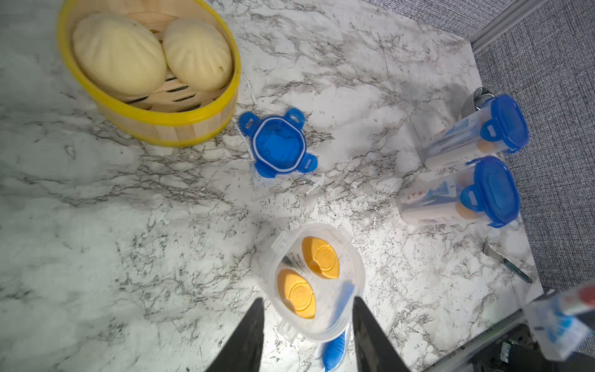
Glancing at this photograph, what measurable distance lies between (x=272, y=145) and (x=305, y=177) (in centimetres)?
6.8

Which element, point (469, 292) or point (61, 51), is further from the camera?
point (469, 292)

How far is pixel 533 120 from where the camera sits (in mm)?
573

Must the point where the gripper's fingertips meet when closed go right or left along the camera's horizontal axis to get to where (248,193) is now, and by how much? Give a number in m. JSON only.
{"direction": "left", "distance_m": 0.075}

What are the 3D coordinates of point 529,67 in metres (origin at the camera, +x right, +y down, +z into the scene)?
(0.621, -0.316, 0.572)

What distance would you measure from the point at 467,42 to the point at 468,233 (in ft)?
1.791

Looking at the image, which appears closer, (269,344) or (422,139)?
(269,344)

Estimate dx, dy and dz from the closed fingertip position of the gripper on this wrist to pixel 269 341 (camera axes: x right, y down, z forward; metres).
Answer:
(-0.044, 0.127, 0.165)

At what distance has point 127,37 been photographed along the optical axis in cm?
20.3

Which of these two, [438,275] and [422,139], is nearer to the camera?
[438,275]

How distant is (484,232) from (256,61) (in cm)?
58.7

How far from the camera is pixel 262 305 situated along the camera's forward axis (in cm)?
9.4

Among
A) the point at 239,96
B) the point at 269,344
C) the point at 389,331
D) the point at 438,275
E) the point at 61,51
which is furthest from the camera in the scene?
the point at 438,275

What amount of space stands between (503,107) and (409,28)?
31.8cm

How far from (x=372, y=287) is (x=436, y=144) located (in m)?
0.285

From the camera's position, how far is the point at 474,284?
1.420ft

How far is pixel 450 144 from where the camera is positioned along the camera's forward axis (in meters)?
0.383

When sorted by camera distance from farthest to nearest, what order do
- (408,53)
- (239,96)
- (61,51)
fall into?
(408,53) > (239,96) > (61,51)

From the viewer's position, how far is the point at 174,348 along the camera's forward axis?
0.222m

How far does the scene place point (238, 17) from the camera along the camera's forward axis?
325mm

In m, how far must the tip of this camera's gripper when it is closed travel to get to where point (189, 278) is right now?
0.200

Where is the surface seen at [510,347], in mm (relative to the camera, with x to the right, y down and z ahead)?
(390, 281, 392)

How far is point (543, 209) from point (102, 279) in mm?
930

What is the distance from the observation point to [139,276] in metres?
0.221

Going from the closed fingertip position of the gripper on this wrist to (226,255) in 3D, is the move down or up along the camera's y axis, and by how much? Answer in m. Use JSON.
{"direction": "down", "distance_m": 0.027}

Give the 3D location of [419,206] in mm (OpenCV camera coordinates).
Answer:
(189, 27, 342)

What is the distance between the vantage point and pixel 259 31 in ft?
1.102
